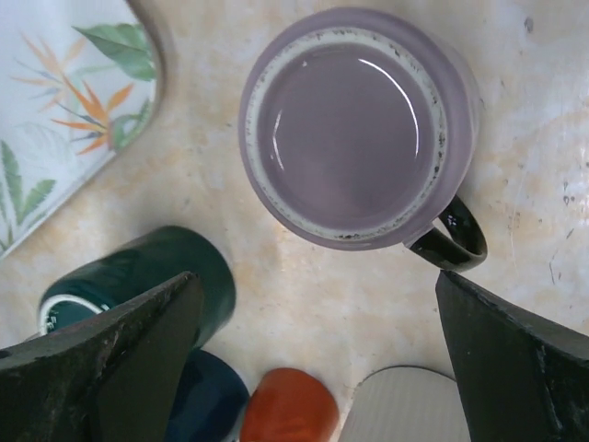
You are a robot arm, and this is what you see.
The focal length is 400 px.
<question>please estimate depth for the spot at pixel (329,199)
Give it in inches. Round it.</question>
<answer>6 in.</answer>
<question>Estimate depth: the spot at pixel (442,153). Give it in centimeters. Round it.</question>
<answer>12 cm.</answer>
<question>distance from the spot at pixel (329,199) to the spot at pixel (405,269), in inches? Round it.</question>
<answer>4 in.</answer>
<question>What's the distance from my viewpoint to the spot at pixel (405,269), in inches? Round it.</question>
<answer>9 in.</answer>
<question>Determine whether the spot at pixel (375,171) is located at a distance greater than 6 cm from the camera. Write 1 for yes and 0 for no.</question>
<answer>1</answer>
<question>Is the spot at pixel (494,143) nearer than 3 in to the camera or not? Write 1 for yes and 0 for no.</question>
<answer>0</answer>
